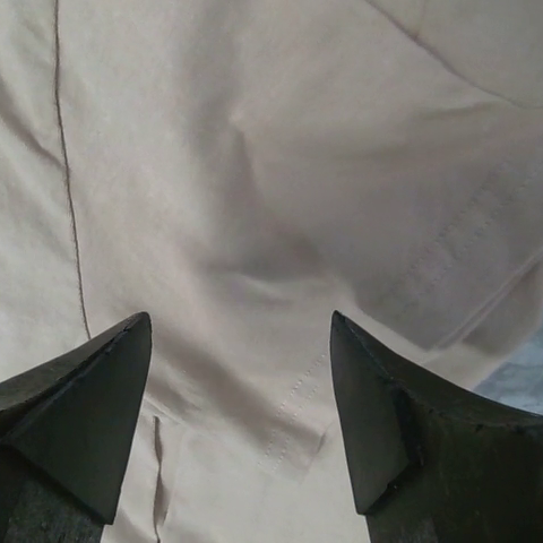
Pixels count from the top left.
Q: you're the gripper. is the tan cloth seen at 236,170 less than 2 centimeters from your fingertips?
A: No.
